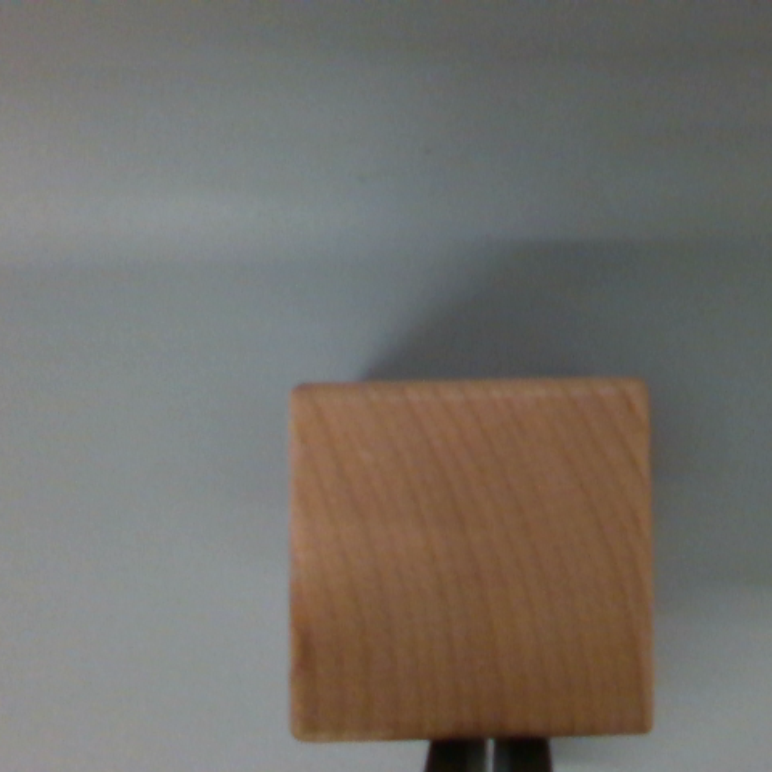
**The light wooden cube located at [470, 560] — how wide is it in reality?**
43 millimetres.

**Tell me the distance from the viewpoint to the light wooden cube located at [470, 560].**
117 millimetres.

